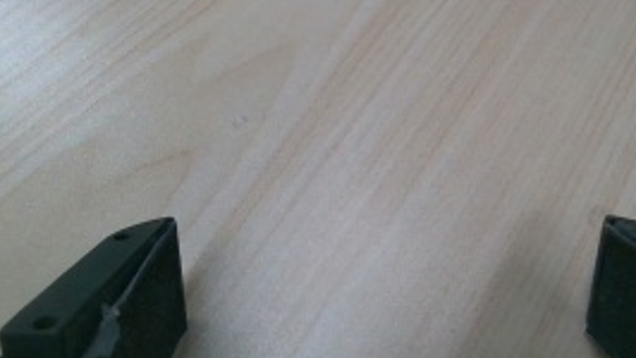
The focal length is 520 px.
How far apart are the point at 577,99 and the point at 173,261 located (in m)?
0.107

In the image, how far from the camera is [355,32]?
0.146 metres

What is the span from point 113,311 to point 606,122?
119 mm

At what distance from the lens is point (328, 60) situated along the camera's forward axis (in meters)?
0.140

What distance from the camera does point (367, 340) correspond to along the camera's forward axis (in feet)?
0.333

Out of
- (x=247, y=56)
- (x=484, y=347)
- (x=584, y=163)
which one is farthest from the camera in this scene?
(x=247, y=56)

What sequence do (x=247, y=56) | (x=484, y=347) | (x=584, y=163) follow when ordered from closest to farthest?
(x=484, y=347) → (x=584, y=163) → (x=247, y=56)

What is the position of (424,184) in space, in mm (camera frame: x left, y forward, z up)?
(-25, 120, -1)

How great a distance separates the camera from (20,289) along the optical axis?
109mm

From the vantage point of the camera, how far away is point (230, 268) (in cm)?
11.0

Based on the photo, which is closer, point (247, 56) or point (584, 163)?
point (584, 163)

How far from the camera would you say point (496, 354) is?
99 millimetres

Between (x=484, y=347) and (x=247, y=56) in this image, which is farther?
(x=247, y=56)

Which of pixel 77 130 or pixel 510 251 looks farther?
pixel 77 130

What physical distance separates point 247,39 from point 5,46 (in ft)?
0.216

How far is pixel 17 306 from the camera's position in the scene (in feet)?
0.350

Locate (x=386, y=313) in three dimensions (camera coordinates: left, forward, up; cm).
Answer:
(-1.4, 10.4, -2.8)

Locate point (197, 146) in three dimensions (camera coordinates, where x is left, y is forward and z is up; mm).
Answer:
(29, 127, 8)

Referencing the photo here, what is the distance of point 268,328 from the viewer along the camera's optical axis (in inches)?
4.06

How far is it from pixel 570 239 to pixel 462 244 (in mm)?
24

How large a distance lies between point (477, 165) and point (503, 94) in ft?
0.079

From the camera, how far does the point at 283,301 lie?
4.17 inches

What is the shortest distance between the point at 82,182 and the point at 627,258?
11.2 centimetres
